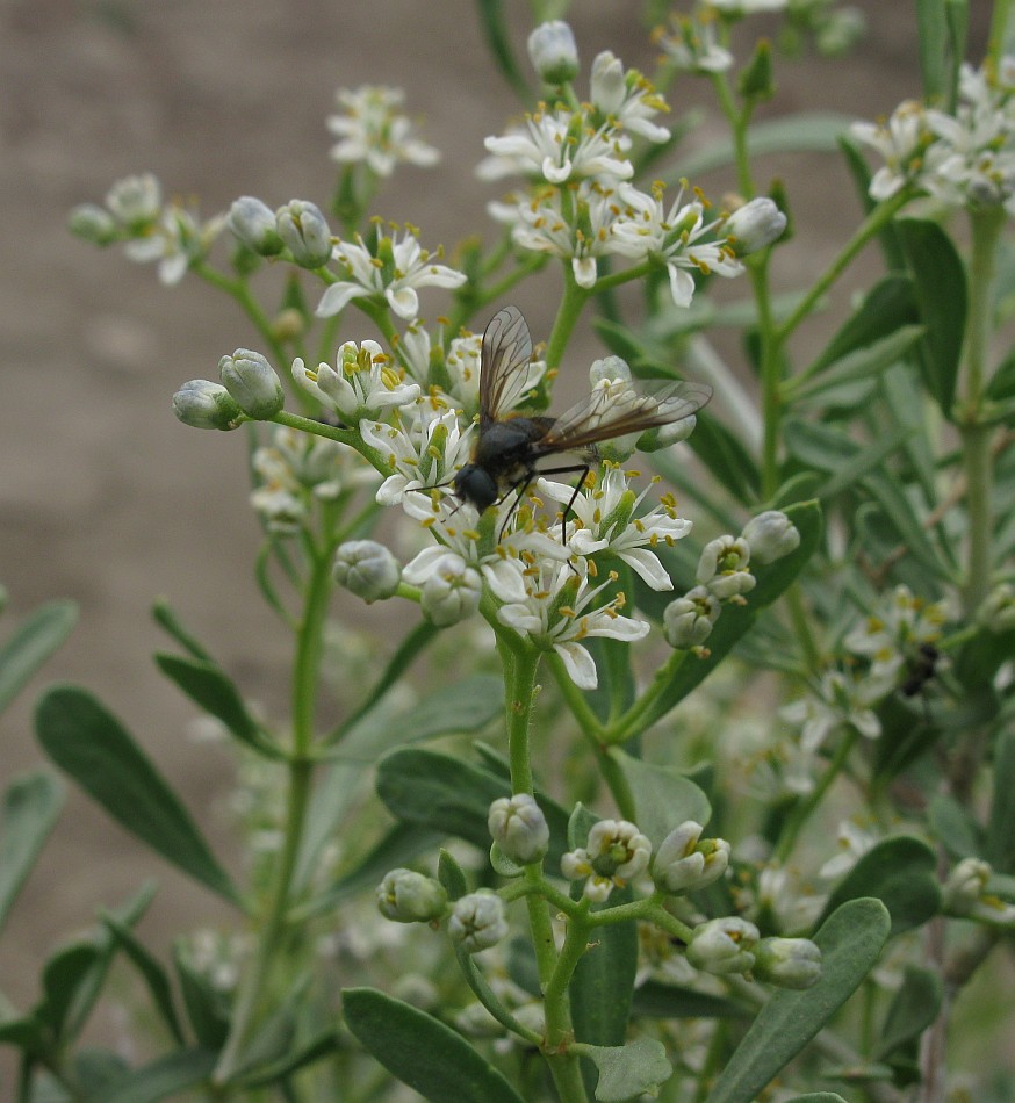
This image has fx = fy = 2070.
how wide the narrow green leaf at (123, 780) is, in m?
0.005 m
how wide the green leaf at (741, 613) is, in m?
0.007 m
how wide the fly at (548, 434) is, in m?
0.013 m
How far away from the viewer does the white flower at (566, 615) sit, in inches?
4.1 in
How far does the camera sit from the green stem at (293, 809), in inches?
5.9 in
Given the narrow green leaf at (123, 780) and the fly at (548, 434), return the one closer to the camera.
The fly
